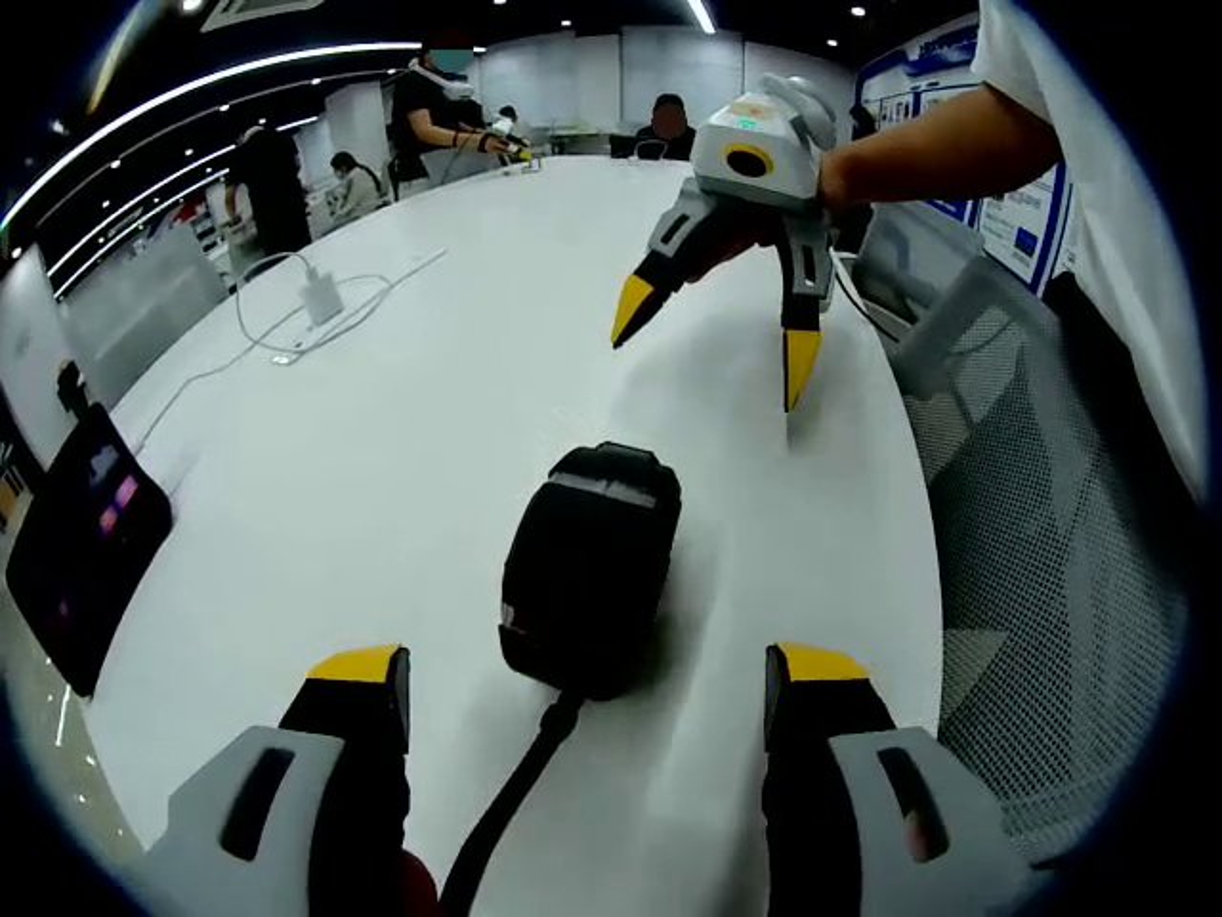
measured depth of the black tape measure case at <587, 564> ... 0.103 m
the black tape measure case at <587, 564> width (real) ... 0.042 m
